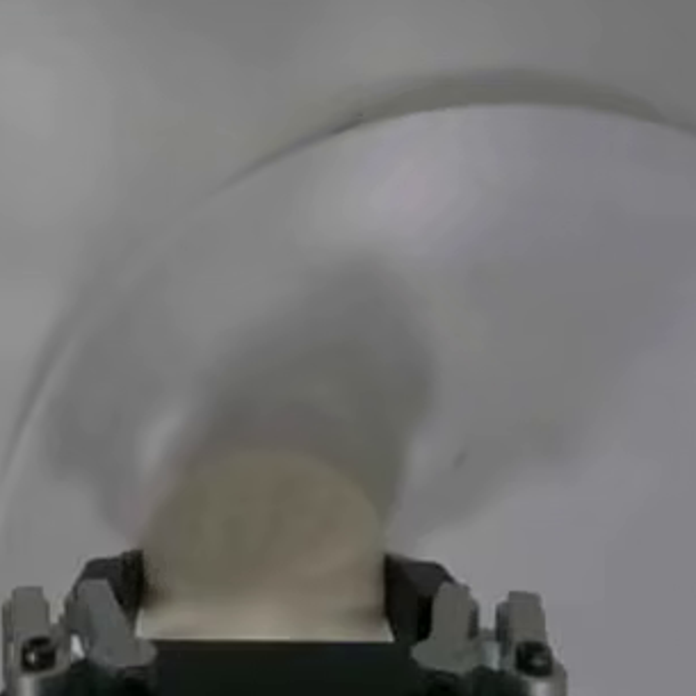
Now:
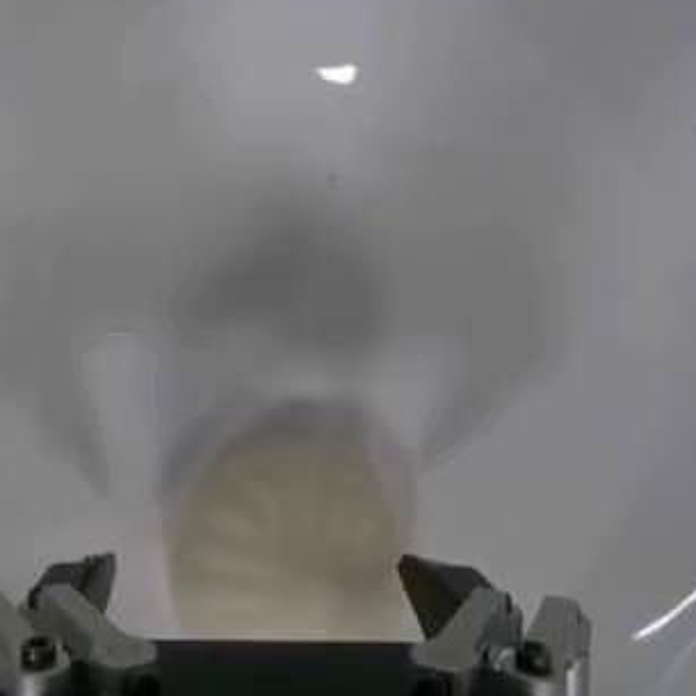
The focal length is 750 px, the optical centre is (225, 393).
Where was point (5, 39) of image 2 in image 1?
[115, 316]
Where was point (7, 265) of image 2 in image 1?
[103, 541]
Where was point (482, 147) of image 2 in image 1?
[633, 425]
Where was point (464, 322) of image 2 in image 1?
[605, 621]
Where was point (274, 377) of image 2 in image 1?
hidden
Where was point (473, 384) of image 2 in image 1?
[614, 692]
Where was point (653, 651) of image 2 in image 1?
out of view
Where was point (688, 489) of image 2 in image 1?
out of view
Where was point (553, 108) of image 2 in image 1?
out of view
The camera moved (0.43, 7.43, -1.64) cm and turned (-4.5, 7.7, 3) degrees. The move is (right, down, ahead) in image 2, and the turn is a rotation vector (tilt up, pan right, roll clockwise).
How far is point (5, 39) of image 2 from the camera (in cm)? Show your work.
Same point in image 1: (115, 316)
Lens distortion: small
Without the rotation = (115, 316) rotated by (4.5, -7.7, -3) degrees = (2, 261)
Disparity in y = 261 − 39 = 222 px
Pixels from centre = 261 − 393 = -132 px
Depth = (focal length × move down − pixels from centre × move ahead) / disparity = (750 × 7.43 − (-132) × (-1.64)) / 222 = (5572.5 − 216.48) / 222 = 5356.02 / 222 = 24.1 cm
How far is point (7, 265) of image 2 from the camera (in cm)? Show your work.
Same point in image 1: (103, 541)
Lens distortion: small
Without the rotation = (103, 541) rotated by (4.5, -7.7, -3) degrees = (6, 493)
Disparity in y = 493 − 265 = 228 px
Pixels from centre = 493 − 393 = 100 px
Depth = (focal length × move down − pixels from centre × move ahead) / disparity = (750 × 7.43 − 100 × (-1.64)) / 228 = (5572.5 − (-164)) / 228 = 5736.5 / 228 = 25.2 cm
